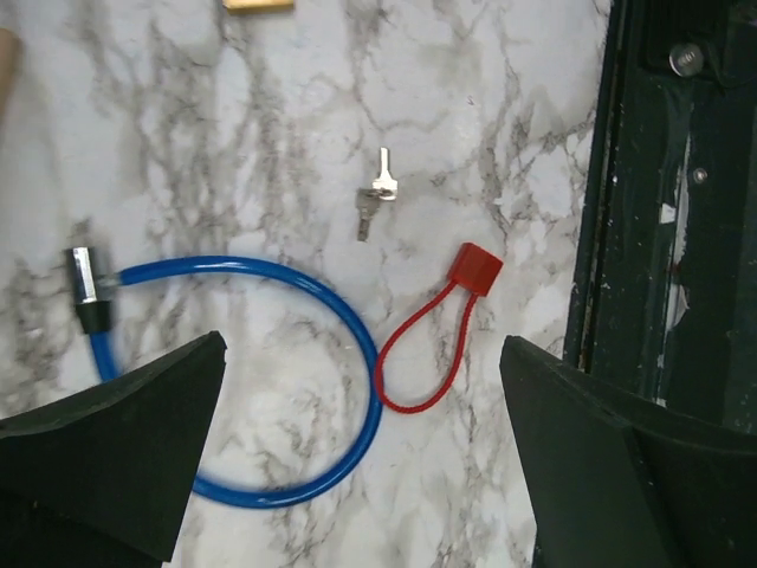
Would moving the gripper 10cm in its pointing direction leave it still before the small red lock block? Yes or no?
yes
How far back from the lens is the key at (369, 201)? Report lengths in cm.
Looks like 35.8cm.
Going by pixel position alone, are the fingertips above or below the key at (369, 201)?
In the image, the fingertips are below the key at (369, 201).
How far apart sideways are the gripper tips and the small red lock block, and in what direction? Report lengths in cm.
7.7cm right.
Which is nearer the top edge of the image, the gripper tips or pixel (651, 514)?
The gripper tips are closer to the top edge than pixel (651, 514).
